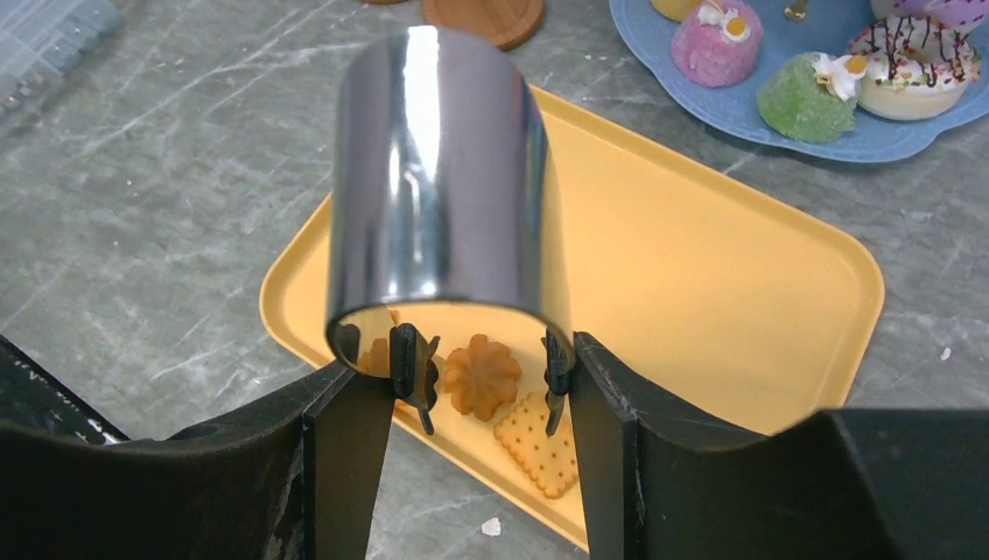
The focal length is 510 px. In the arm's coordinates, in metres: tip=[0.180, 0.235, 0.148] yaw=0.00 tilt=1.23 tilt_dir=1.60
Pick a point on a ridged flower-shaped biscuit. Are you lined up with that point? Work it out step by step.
Ridged flower-shaped biscuit: at (482, 373)
Spot straight below the gripper: (484, 341)
Offset right in the picture: about -0.018 m
Offset up in the picture: about 0.012 m, after correcting for the viewing angle (in raw pixels, the point is below the landing spot)
Picture right, in the arm's axes = (cos(yaw), sin(yaw)) = (cos(0.00), sin(0.00)) = (1.000, 0.000)
Picture up, in the arm's axes = (-sin(yaw), cos(yaw)) = (0.000, 1.000)
Move = offset right * picture right + offset up * picture up = -0.018 * (1.000, 0.000) + 0.012 * (0.000, 1.000) = (-0.018, 0.012) m
Target = tip + move = (0.180, 0.235) + (-0.018, 0.012) = (0.162, 0.247) m
Distance to move = sqrt((-0.018)^2 + 0.012^2) = 0.022 m
Lined up (within 0.02 m)? 0.022 >= 0.02, so no
